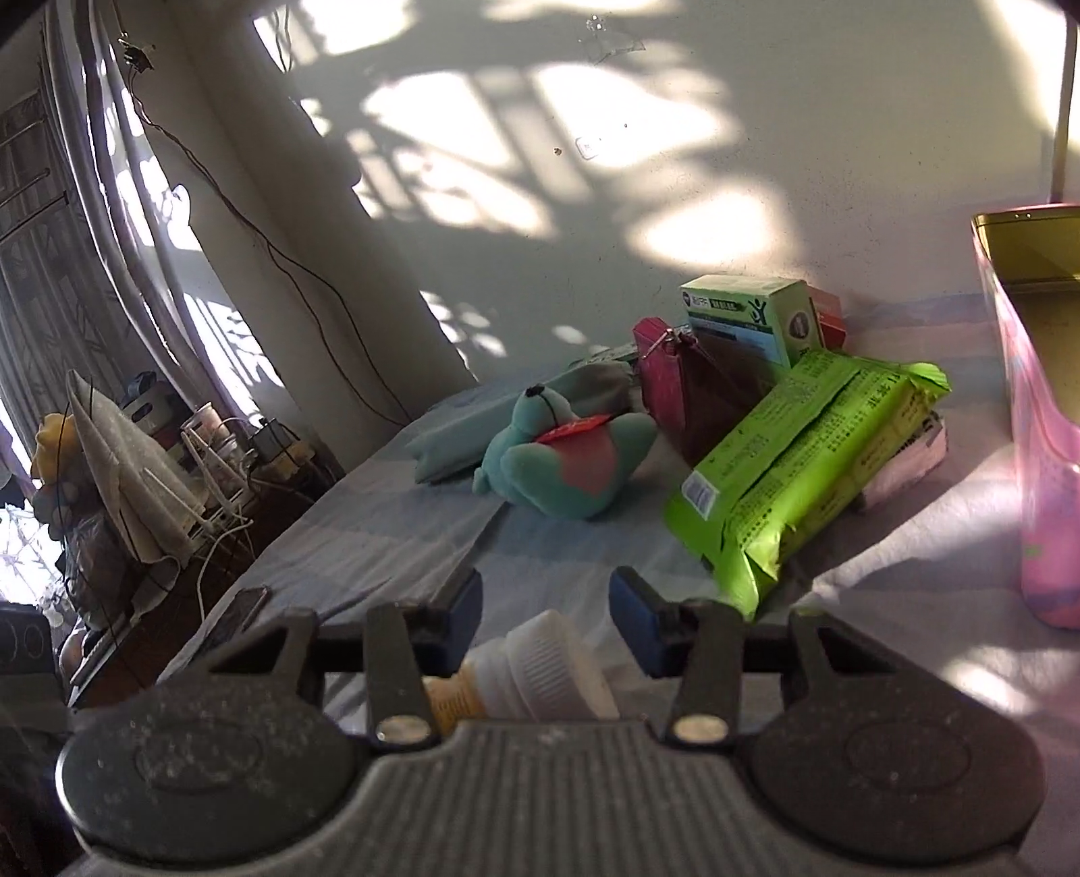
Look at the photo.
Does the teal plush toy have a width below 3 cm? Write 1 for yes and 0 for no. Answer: 0
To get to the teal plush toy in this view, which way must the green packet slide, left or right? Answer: left
